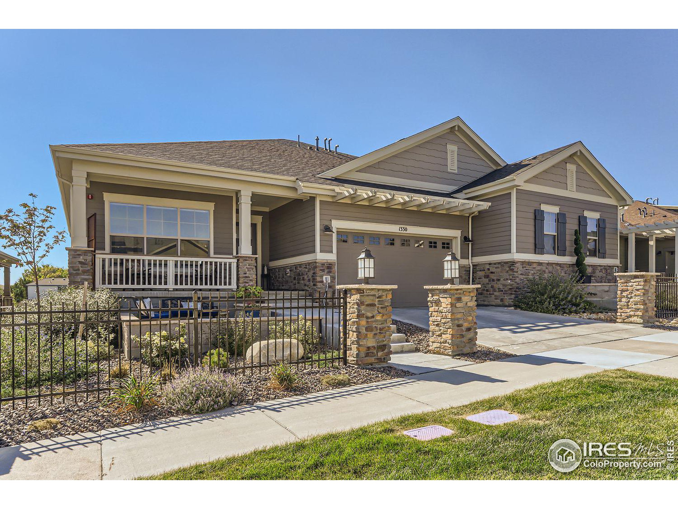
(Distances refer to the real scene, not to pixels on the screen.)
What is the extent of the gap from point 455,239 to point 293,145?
8.28m

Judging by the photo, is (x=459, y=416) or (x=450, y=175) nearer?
(x=459, y=416)

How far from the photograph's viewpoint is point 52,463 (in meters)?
3.53

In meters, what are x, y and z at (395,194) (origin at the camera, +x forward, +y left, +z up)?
(13.12, -1.77, 1.88)

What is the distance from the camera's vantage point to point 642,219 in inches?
846

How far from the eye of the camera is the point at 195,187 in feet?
38.5

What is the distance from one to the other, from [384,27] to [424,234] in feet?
32.7

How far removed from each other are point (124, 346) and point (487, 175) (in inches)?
561

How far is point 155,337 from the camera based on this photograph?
7098 mm

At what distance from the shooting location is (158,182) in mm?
11391

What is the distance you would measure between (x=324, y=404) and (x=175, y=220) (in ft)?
30.3

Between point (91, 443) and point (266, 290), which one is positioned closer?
point (91, 443)

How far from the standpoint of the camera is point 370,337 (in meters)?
7.09

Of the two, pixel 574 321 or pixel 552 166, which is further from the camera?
pixel 552 166

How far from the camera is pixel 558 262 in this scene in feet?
50.7

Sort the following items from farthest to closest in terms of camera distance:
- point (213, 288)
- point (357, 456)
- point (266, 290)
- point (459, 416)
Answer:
1. point (266, 290)
2. point (213, 288)
3. point (459, 416)
4. point (357, 456)

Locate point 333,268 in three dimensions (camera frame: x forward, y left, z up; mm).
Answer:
(12828, 167, -428)

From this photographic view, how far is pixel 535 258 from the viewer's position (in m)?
14.8

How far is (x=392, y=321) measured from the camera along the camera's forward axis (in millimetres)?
9828

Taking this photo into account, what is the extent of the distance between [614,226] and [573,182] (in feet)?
10.1

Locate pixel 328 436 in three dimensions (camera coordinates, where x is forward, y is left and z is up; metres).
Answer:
(4.00, 0.10, -1.74)

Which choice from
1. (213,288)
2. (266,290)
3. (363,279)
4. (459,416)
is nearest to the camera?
(459,416)

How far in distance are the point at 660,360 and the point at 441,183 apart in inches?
400
